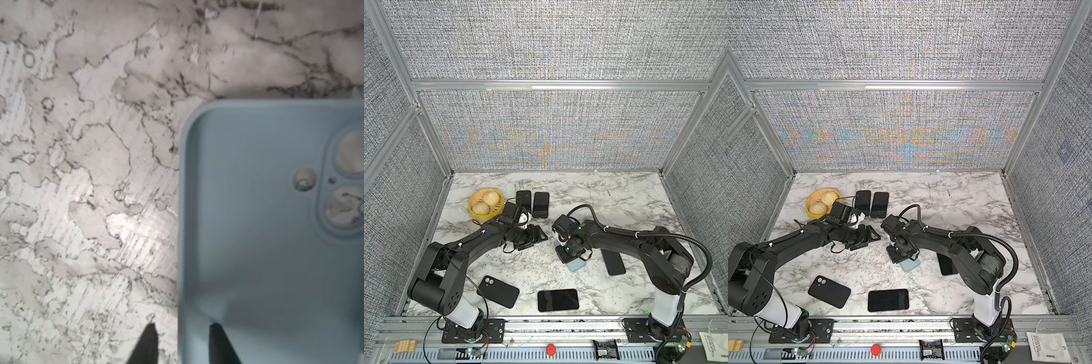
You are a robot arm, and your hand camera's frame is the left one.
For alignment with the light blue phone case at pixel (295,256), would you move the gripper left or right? Right.
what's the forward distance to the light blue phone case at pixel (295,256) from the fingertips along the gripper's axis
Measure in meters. About 0.011 m.
